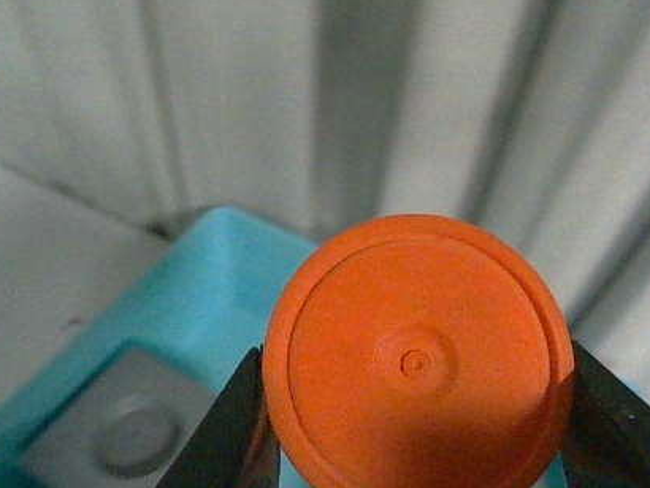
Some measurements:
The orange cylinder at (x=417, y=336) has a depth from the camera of 90 mm.
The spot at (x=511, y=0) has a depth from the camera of 291 mm.
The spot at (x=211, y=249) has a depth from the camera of 475 mm.
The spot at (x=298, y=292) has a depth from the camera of 92 mm.
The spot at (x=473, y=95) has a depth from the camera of 334 mm.
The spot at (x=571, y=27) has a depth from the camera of 281 mm.
